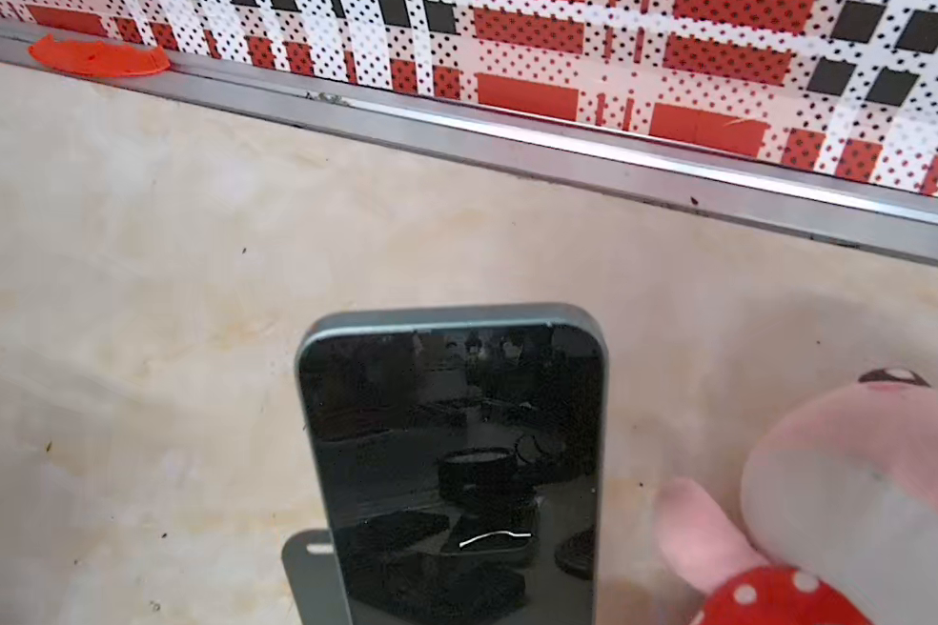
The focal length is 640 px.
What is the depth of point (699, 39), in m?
0.35
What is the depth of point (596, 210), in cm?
35.6
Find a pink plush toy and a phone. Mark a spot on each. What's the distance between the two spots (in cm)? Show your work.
Pink plush toy: at (901, 500), depth ≈ 19.6 cm
Phone: at (456, 401), depth ≈ 14.3 cm
Difference in the image plane ≈ 13.8 cm
Depth difference = 19.6 − 14.3 = 5.3 cm
Distance = √(difference in the image plane² + depth difference²) = √(13.8² + 5.3²) = 14.8 cm
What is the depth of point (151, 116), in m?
0.41
